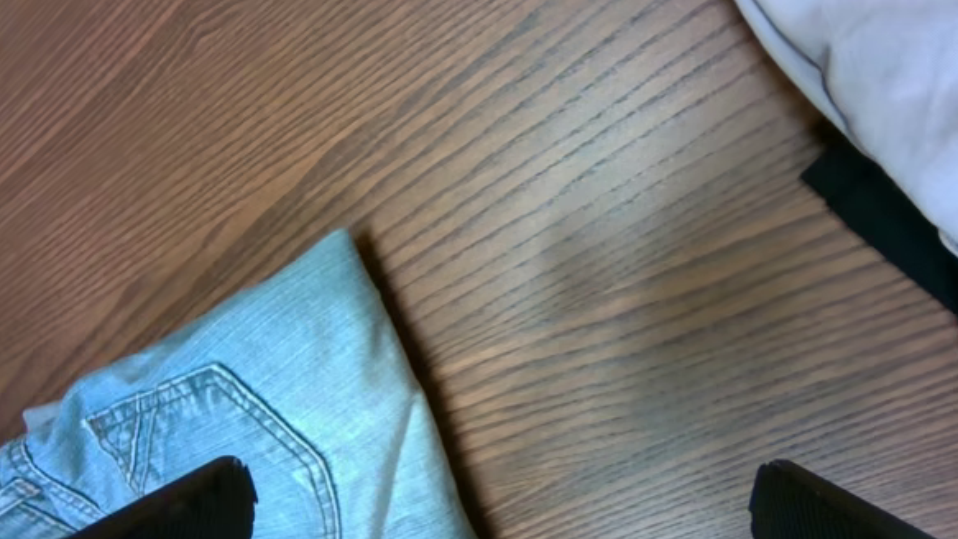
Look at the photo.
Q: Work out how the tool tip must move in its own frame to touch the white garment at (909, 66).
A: right 120 millimeters / up 67 millimeters / forward 98 millimeters
